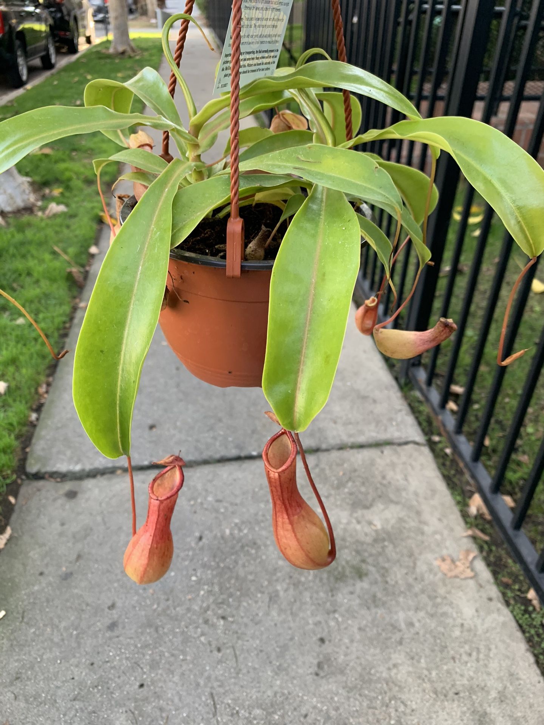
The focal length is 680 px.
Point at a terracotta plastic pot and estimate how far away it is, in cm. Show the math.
Position in the image: (217, 317)
Edge pixels: (133, 198), (249, 386)
Apparent size = √((249 − 133)² + (386 − 198)²) = 221 px
Real size ≈ 17.2 cm
Distance = focal length × real size / apparent size = 680 × 17.2 / 221 = 52.9 cm
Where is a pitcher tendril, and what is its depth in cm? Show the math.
Position in the image: (507, 317)
Edge pixels: (503, 367), (533, 256)
Apparent size = √((533 − 503)² + (367 − 256)²) = 115 px
Real size ≈ 8.0 cm
Distance = focal length × real size / apparent size = 680 × 8.0 / 115 = 47.3 cm
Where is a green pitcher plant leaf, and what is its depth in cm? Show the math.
Position in the image: (125, 317)
Edge pixels: (94, 444), (172, 161)
Apparent size = √((172 − 94)² + (444 − 161)²) = 294 px
Real size ≈ 19.4 cm
Distance = focal length × real size / apparent size = 680 × 19.4 / 294 = 44.9 cm
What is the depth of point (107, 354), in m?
0.449
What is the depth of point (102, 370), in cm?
44.9
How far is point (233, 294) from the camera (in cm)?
50.7
